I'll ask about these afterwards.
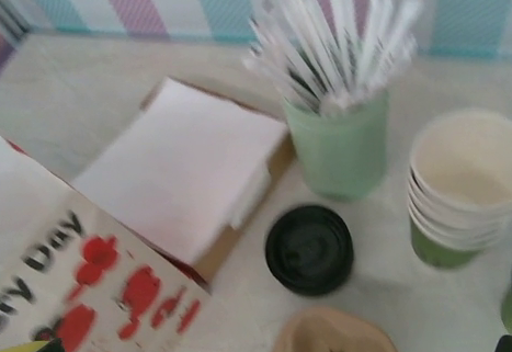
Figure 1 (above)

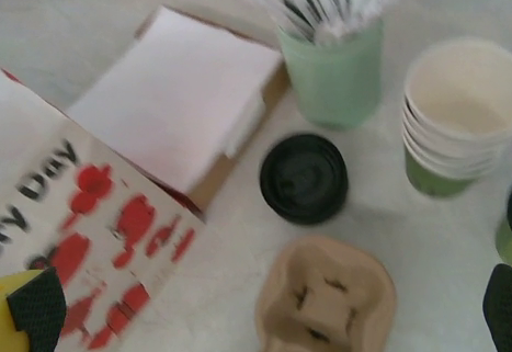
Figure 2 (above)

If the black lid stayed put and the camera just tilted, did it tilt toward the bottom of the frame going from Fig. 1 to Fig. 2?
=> Yes.
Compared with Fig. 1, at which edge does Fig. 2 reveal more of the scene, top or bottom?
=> Bottom.
